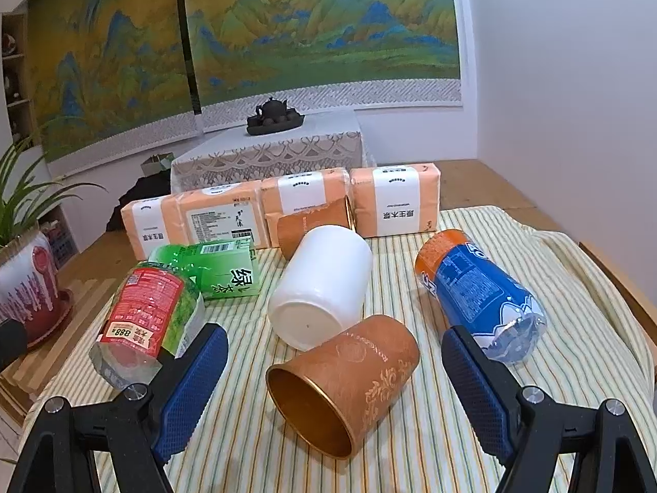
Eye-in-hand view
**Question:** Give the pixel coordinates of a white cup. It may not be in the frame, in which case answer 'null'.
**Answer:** x=319, y=289

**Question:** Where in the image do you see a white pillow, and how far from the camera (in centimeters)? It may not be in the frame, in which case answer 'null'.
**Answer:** null

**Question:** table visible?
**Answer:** yep

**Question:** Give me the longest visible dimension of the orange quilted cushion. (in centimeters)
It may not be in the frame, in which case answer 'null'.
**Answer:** null

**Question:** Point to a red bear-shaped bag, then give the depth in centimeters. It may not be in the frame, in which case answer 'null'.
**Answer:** null

